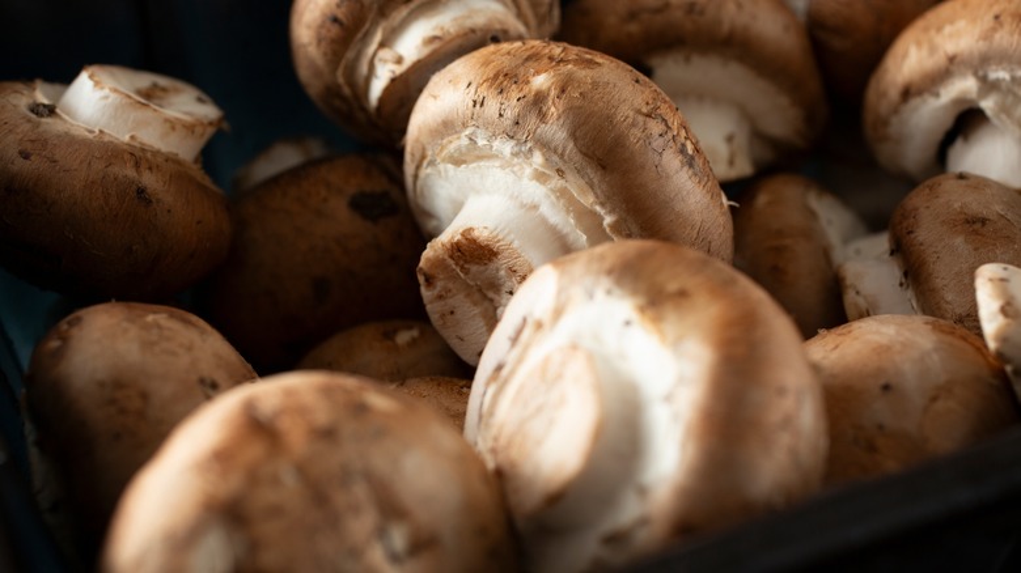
The white mushroom stem at (483,266) and the brown mushroom cap at (546,174) sit about 2.0 cm from each other.
Measured in 3D, the distance from the point at (558,366) to the point at (986,34) is 9.8 cm.
The estimated depth of the brown mushroom cap at (546,174) from the camera is 22.0 cm.
